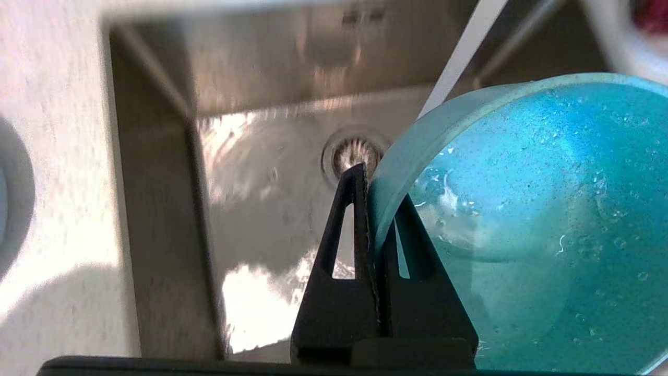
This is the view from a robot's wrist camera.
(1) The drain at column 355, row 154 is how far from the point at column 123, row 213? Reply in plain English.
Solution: Straight-line distance, the point at column 123, row 213 to the drain at column 355, row 154: 33.2 cm.
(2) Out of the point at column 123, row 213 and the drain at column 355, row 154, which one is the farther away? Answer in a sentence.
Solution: Looking at the point at column 123, row 213 and the drain at column 355, row 154, the one further back is the drain at column 355, row 154.
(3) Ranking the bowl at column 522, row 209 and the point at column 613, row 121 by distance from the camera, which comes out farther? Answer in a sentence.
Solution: Seen from the camera, of the bowl at column 522, row 209 and the point at column 613, row 121 the further one is the bowl at column 522, row 209.
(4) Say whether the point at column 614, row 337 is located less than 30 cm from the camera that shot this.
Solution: yes
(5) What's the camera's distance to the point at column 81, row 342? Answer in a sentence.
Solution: Relative to the camera, the point at column 81, row 342 sits at a depth of 24.3 cm.
